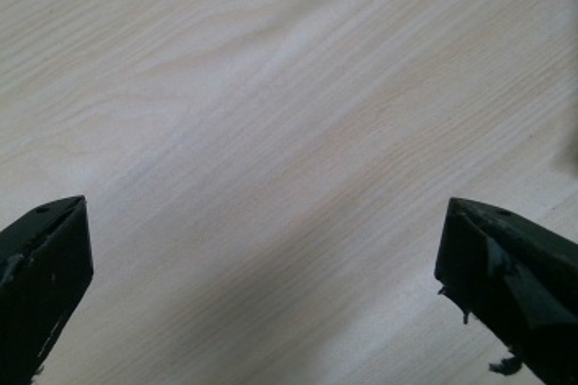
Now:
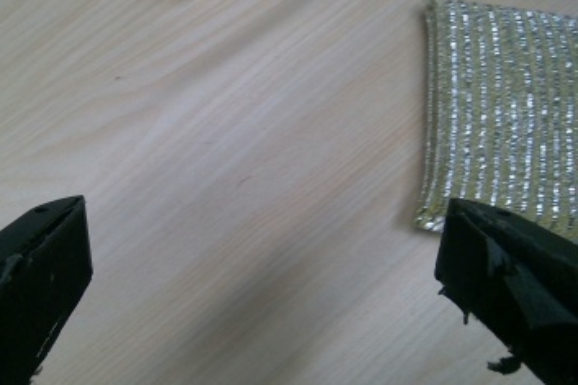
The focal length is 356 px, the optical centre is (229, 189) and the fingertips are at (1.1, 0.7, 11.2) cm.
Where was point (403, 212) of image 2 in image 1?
[566, 150]
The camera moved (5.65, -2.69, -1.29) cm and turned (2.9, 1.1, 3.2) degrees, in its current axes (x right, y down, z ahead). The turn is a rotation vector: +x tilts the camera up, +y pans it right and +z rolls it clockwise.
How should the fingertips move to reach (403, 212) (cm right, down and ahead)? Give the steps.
In image 1: (566, 150)
Lens distortion: small
With the camera's turn undone = (566, 150) rotated by (-2.9, -1.1, -3.2) degrees = (549, 151)
Shift in x = 549 − 403 = 146 px
Pixels from centre = 549 − 229 = 320 px
Depth = (focal length × move right − pixels from centre × move ahead) / shift = (356 × 5.65 − 320 × (-1.29)) / 146 = (2011.4 − (-412.8)) / 146 = 2424.2 / 146 = 16.6 cm
Right of the camera = (x − centre x) × depth / focal length = (403 − 229) × 16.6 / 356 = 8.1 cm
Down from the camera = (y − centre y) × depth / focal length = (212 − 189) × 16.6 / 356 = 1.1 cm
Offset = (right, down, depth) − fingertips = (8.1, 1.1, 16.6) − (1.1, 0.7, 11.2) = (7.0, 0.4, 5.4) cm
If I closed now, would that point be between the fingertips? no
